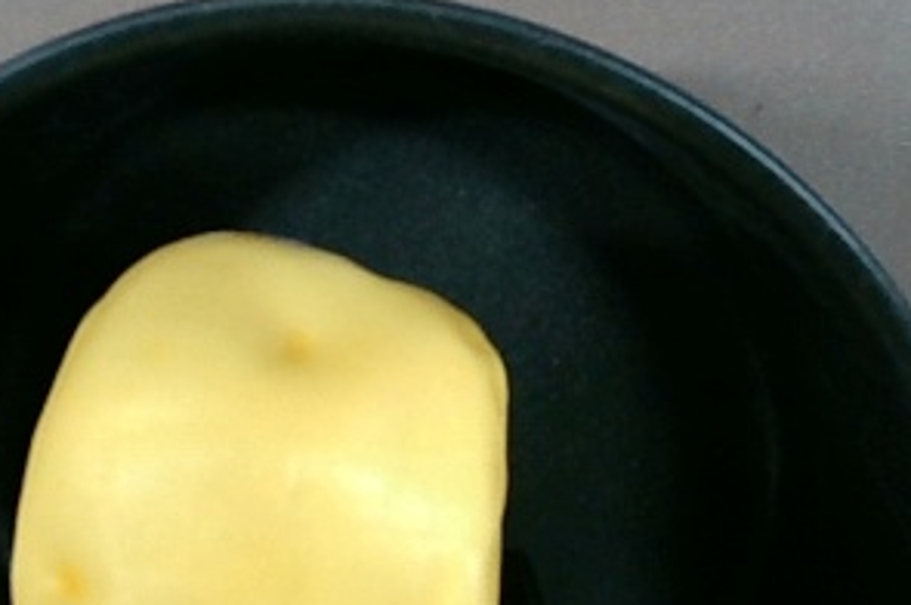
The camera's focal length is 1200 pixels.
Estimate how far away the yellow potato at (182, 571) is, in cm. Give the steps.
Actual size ~ 5.0 cm
Edges: (13, 571), (495, 571)
Size in pixels = 495 - 13 = 482 px
Depth = focal length * actual size / size in pixels = 1200 * 5.0 / 482 = 12.4 cm
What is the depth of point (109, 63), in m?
0.16
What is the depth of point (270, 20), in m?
0.15
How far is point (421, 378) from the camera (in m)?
0.13
